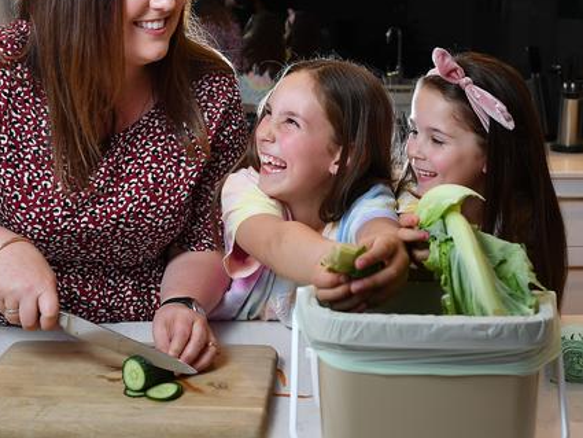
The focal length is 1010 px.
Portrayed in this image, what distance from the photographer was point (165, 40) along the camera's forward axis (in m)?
1.42

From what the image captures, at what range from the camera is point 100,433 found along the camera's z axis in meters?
1.07

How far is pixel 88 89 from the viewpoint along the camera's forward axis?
1425mm

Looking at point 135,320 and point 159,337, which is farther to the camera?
point 135,320

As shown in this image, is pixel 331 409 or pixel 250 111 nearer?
pixel 331 409

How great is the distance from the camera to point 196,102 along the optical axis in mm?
1540

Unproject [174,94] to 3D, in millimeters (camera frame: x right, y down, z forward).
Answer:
(-176, -189, 1526)

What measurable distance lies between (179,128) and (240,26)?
189 cm

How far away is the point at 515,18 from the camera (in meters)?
3.41

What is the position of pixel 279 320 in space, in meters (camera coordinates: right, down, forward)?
(-0.02, 0.15, 1.49)

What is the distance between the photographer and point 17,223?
4.88 feet

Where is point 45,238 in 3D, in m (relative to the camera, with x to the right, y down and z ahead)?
(-0.36, 0.03, 1.50)

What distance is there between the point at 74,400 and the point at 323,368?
0.40 m

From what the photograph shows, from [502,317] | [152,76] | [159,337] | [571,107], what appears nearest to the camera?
[502,317]

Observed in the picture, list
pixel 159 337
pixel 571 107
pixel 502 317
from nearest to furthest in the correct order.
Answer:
pixel 502 317, pixel 159 337, pixel 571 107

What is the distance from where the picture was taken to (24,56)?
1.47 m

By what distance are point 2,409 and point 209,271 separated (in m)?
0.47

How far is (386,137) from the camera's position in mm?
1439

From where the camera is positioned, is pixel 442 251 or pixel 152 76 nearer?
pixel 442 251

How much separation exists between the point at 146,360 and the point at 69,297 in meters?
0.41

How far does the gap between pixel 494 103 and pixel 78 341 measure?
0.63 metres

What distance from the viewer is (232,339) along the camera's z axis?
1.41m

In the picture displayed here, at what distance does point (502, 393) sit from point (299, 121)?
0.65 m
